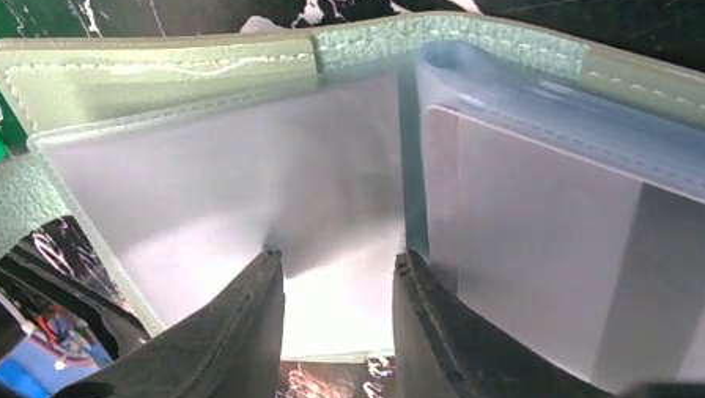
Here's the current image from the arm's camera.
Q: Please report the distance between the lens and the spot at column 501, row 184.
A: 11 cm
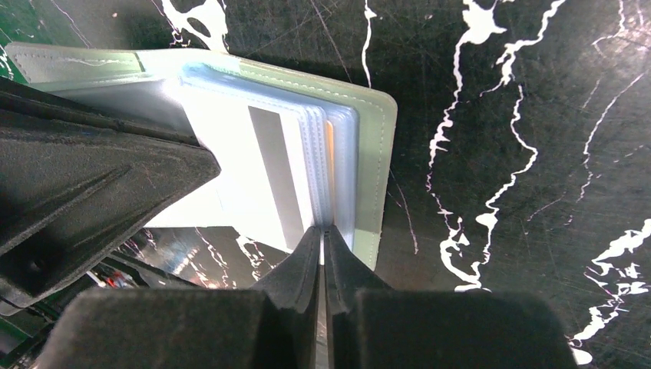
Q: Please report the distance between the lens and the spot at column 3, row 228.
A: 10 cm
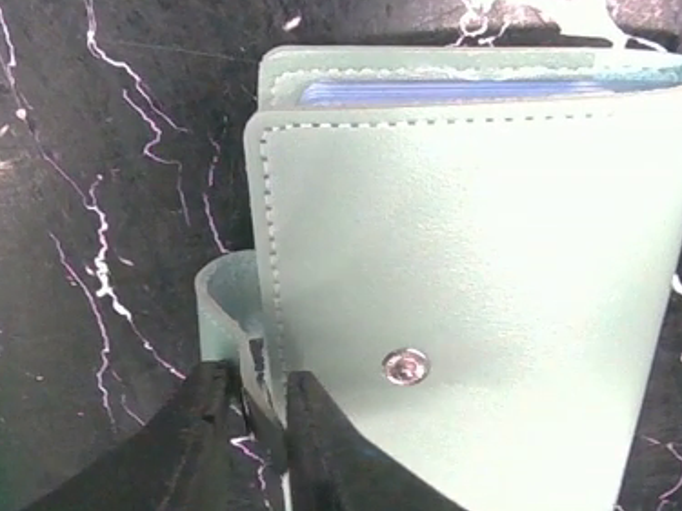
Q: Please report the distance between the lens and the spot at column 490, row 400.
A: 16 cm
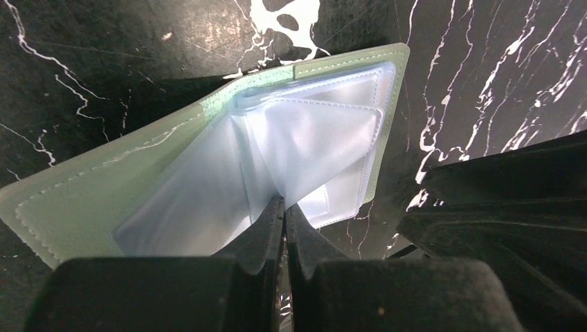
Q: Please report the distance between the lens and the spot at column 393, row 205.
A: 24 cm
